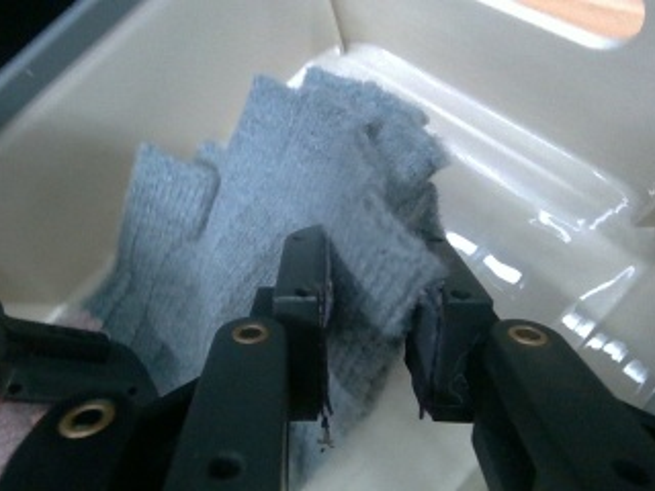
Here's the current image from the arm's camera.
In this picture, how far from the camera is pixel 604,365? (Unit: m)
0.151 meters.
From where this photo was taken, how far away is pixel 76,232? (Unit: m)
0.192 meters.
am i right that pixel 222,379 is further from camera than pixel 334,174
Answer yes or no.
No.
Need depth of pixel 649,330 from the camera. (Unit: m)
0.152 meters.
